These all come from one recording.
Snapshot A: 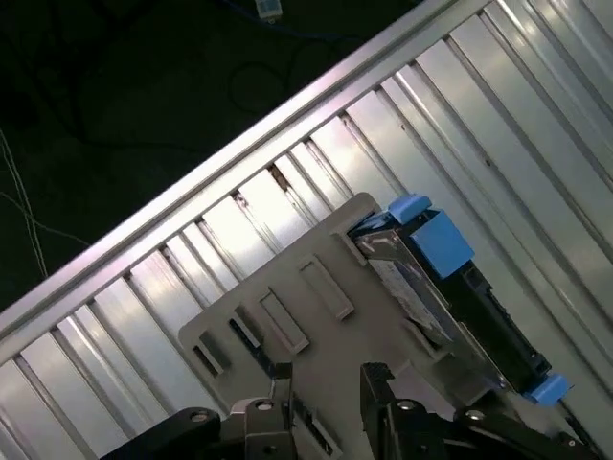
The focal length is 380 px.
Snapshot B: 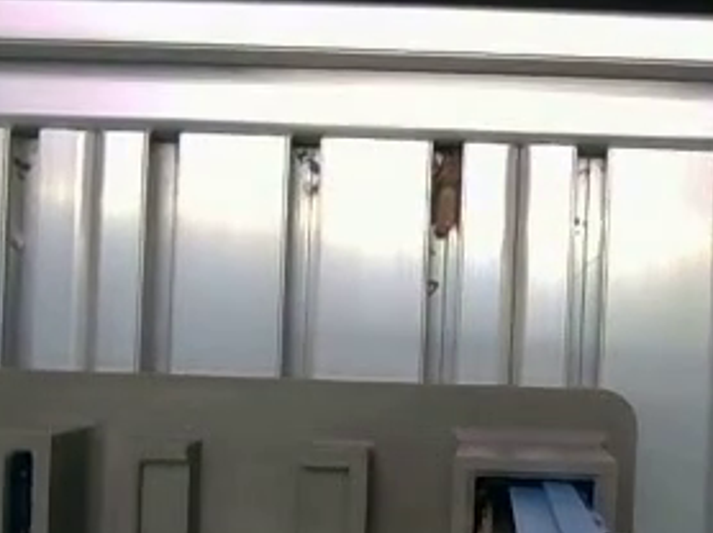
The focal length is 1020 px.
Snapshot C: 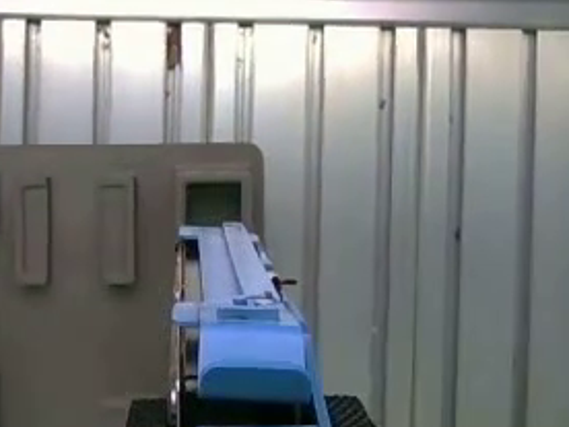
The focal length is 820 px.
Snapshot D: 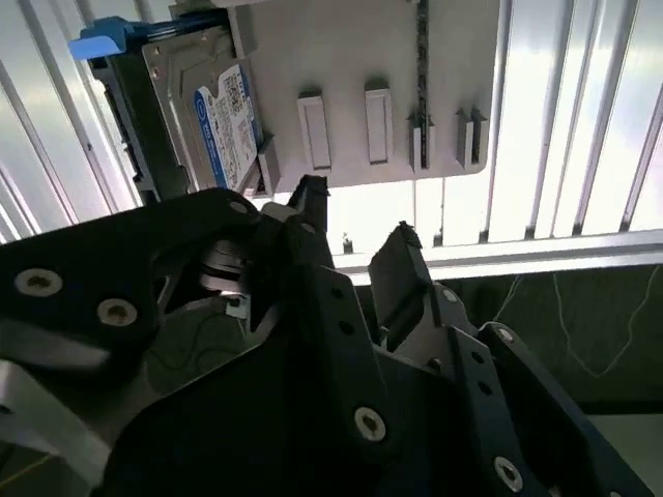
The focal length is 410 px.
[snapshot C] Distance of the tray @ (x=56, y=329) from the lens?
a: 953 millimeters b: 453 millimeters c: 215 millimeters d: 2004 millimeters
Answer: b
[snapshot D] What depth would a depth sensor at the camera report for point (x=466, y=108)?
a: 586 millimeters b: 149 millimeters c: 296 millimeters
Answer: c
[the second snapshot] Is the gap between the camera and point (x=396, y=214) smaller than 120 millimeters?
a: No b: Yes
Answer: a
